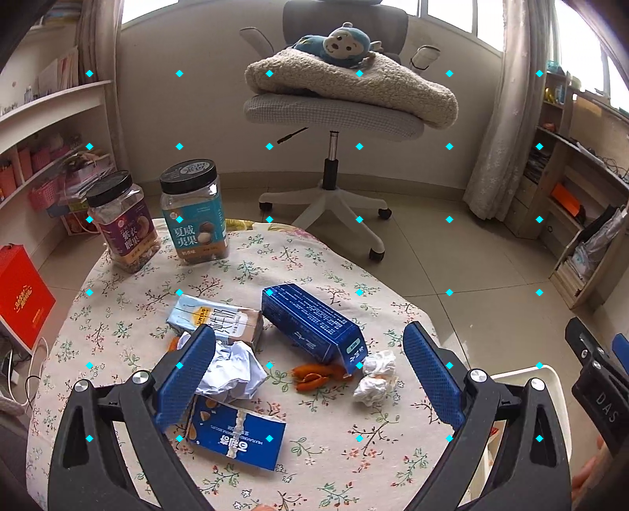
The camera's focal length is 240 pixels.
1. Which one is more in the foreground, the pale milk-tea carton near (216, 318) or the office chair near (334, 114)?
the pale milk-tea carton
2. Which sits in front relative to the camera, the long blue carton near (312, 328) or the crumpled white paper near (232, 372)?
the crumpled white paper
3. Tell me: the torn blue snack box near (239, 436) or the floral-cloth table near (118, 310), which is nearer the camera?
the torn blue snack box
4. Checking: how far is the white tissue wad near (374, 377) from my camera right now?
about 23.5cm
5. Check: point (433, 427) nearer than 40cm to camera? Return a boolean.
true
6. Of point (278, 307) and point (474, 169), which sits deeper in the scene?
point (474, 169)
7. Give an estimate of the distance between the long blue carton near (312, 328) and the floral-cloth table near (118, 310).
about 32.2cm
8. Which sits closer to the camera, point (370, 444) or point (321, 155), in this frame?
point (370, 444)
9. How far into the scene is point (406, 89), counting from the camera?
about 42.5cm
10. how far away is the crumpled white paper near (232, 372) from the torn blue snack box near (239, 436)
about 6.9cm
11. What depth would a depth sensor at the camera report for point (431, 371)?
about 8.1cm
